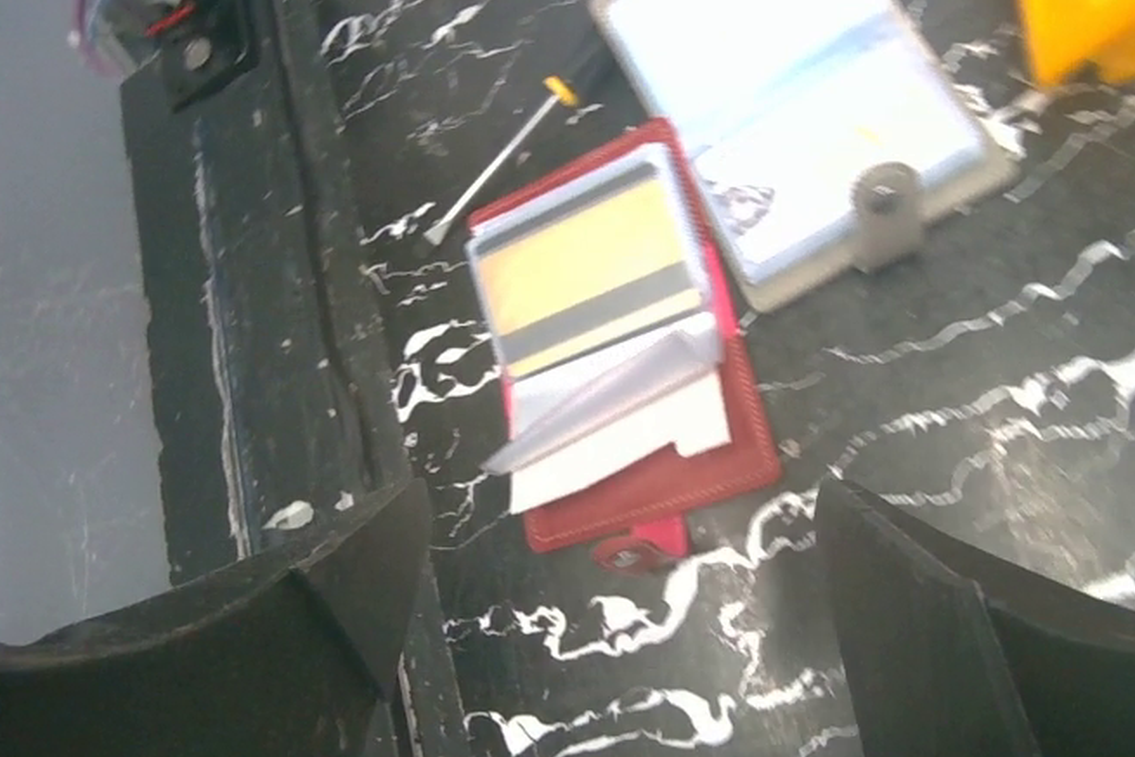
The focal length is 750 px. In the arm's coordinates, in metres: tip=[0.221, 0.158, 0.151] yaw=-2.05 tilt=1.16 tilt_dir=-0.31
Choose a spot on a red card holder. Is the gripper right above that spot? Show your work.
Red card holder: pixel (668, 485)
Spot straight below the gripper: (745, 537)
Offset right in the picture ≈ -0.027 m
Offset up in the picture ≈ 0.020 m
Picture right, in the arm's axes = (cos(yaw), sin(yaw)) = (cos(-2.05), sin(-2.05)) = (-0.461, -0.887)
Picture up, in the arm's axes = (-sin(yaw), cos(yaw)) = (0.887, -0.461)
Move = offset right × picture right + offset up × picture up = -0.027 × (-0.461, -0.887) + 0.020 × (0.887, -0.461) = (0.030, 0.015) m
Target = tip + move = (0.221, 0.158) + (0.030, 0.015) = (0.251, 0.173) m
Length of the move = √(0.030² + 0.015²) = 0.034 m
Lined up (within 0.02 m)? 0.034 ≥ 0.02, so no
